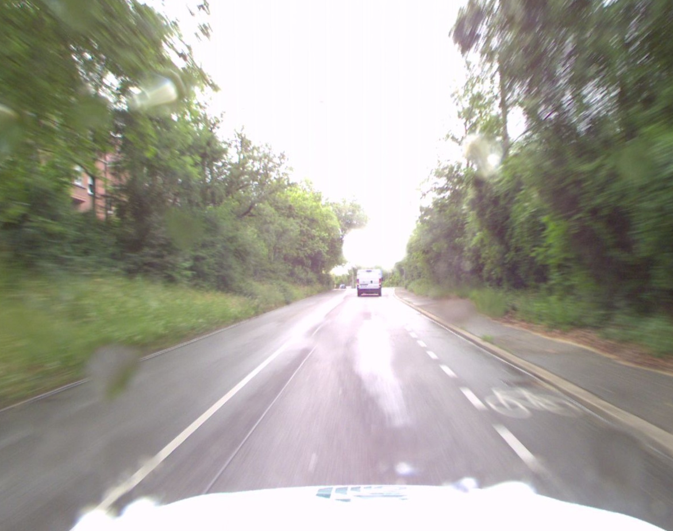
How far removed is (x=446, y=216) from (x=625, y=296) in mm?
17933

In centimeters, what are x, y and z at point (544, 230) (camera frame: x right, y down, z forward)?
(493, -81, 1303)

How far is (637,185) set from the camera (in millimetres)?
9109

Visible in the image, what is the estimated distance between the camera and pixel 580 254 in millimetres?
12215

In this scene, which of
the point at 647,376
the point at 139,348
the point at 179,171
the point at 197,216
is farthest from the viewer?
the point at 197,216

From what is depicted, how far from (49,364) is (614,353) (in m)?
9.66

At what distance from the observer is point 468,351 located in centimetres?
1122

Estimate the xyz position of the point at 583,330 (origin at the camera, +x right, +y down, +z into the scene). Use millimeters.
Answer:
(5162, 1357, 11444)

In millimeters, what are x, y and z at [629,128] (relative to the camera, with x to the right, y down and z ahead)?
(5466, -2504, 10258)

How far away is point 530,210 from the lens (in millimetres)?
15717

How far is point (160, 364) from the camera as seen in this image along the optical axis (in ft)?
38.3

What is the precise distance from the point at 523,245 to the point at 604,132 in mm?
7966

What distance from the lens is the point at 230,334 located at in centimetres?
1759

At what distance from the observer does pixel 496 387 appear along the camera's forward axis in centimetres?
739

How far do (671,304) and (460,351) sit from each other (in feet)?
12.9

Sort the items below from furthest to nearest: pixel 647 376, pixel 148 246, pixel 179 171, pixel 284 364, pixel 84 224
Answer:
pixel 179 171, pixel 148 246, pixel 84 224, pixel 284 364, pixel 647 376

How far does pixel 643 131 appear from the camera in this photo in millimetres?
9294

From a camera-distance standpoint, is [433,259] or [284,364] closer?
[284,364]

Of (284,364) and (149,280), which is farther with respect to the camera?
(149,280)

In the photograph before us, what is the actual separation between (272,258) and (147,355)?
31.9 m

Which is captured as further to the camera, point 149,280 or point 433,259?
point 433,259

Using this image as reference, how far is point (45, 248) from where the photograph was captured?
16.5m

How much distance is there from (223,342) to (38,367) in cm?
572
